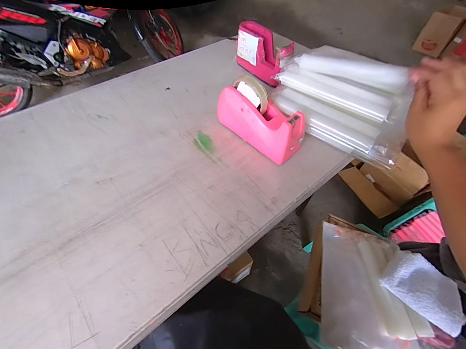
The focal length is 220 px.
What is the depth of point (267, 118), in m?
0.411
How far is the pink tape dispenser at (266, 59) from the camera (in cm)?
59.1
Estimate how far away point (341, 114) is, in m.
0.406
